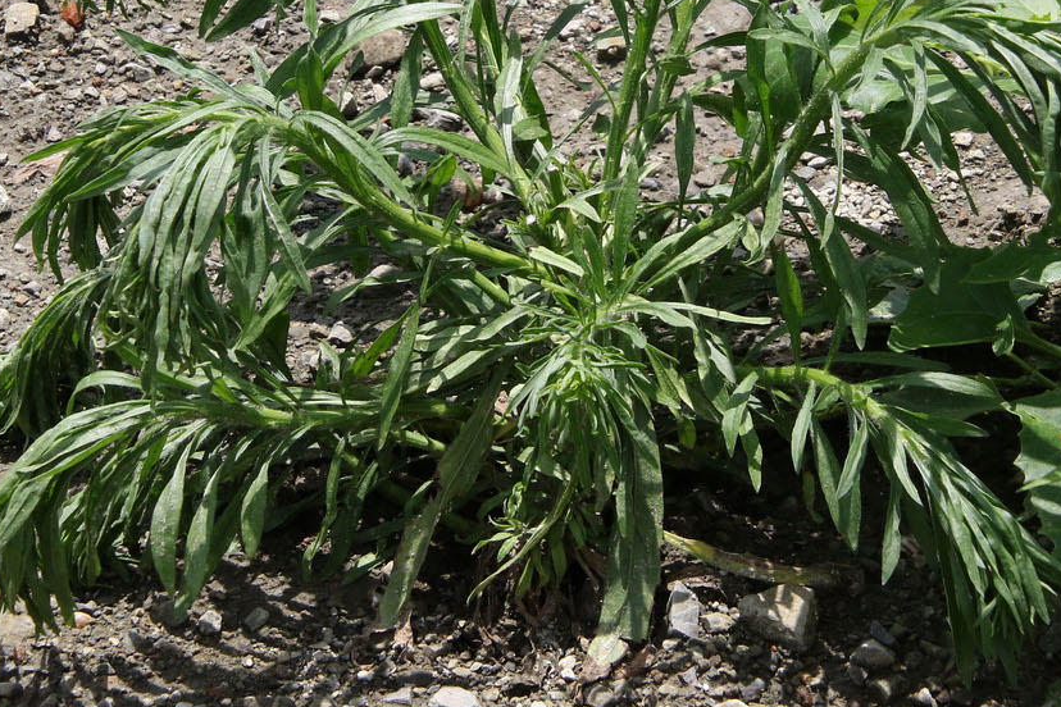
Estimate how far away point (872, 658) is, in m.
2.254
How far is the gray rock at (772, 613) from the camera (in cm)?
227.7
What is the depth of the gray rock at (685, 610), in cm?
228.5
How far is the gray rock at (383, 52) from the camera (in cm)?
318.8
